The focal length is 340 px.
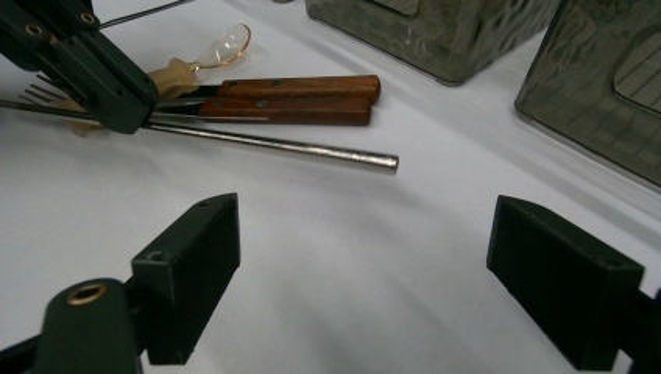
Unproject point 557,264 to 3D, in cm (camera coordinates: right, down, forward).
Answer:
(4.9, 1.7, 7.3)

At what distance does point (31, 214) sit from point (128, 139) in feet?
0.195

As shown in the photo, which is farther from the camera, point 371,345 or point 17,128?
point 17,128

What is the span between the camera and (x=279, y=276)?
0.137 meters

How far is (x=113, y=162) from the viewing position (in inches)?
7.31

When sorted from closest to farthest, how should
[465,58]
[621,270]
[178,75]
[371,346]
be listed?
1. [621,270]
2. [371,346]
3. [465,58]
4. [178,75]

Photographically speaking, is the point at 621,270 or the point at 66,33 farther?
the point at 66,33

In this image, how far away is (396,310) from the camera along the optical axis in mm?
125

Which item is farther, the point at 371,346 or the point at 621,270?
the point at 371,346

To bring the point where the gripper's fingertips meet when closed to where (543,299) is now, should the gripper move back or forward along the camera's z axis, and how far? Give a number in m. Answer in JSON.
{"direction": "back", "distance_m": 0.035}

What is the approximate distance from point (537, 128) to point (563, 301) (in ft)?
0.444

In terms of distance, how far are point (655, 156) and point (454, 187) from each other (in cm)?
8.3

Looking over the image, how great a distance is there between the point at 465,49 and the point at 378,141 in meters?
0.074

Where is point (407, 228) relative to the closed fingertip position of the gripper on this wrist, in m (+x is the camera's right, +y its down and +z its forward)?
(0.025, 0.011, 0.035)

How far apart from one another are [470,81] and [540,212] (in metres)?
0.148

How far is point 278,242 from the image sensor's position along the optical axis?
14.7 cm

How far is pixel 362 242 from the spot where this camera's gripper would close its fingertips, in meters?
0.036

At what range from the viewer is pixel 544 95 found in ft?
0.549

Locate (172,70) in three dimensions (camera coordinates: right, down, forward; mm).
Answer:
(-102, -75, 217)

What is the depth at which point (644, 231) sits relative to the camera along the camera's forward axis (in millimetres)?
139

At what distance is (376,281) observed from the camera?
5.24 inches

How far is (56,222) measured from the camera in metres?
0.163

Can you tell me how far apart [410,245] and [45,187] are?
18.9 cm

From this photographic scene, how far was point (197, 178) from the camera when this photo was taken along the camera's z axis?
174mm

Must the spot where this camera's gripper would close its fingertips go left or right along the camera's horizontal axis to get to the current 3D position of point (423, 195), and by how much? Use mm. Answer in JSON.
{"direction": "right", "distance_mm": 34}

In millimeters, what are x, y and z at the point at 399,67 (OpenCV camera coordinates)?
(46, -78, 222)

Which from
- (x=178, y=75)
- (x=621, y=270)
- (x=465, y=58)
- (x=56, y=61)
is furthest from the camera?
(x=178, y=75)
